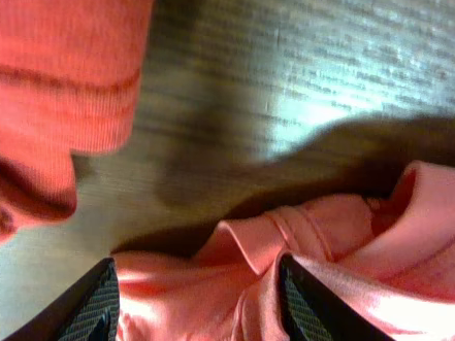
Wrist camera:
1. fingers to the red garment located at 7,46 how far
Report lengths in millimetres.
75
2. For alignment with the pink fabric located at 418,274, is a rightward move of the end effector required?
Yes.
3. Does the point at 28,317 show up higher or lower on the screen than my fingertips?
Lower.
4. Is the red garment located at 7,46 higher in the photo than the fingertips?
Yes.
